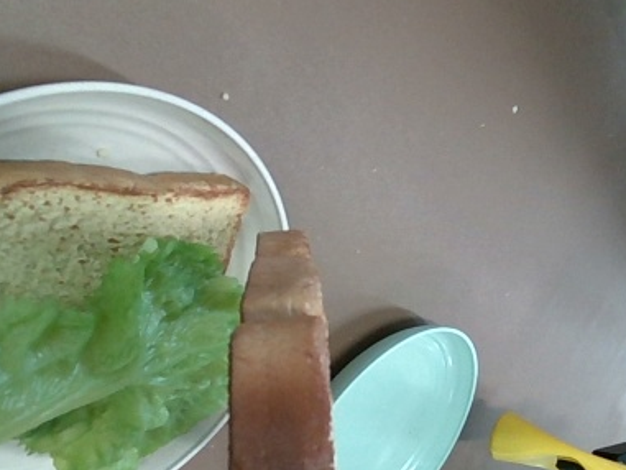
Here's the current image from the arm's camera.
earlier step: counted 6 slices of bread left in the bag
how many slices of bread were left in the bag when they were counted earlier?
6 slices
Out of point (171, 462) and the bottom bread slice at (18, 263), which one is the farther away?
point (171, 462)
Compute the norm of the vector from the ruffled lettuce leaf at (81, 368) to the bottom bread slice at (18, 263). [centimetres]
4.3 centimeters
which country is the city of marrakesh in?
morocco
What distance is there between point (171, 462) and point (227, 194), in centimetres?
14.1 centimeters
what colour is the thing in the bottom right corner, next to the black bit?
yellow
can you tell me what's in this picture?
a white plate with a slice of bread and some green lettuce sits on a greyish-brown surface, with another slice of bread seen edge-on in front, a mint green dish beside it and something yellow in the corner.
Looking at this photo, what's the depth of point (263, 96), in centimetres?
29.5 centimeters
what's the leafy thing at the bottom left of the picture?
lettuce
